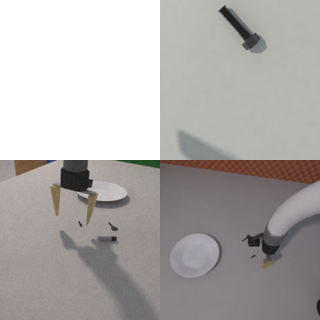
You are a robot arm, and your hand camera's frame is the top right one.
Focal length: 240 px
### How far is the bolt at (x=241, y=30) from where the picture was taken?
11.3 cm

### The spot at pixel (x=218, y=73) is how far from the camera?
12.5 cm

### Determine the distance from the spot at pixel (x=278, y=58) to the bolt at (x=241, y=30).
2.4 cm

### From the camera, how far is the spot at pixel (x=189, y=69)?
12.5 cm

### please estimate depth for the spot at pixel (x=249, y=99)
12.9 cm

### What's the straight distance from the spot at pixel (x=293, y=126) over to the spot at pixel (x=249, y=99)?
3.0 cm

